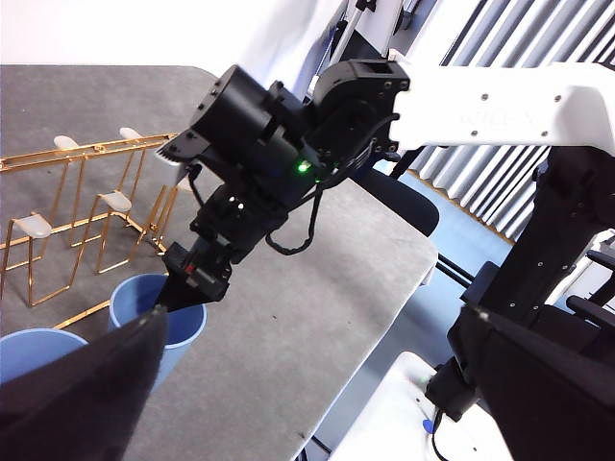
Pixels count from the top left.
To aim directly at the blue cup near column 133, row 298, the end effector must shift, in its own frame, down.
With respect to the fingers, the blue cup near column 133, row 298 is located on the left.
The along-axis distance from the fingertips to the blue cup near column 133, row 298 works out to 25.0 centimetres.
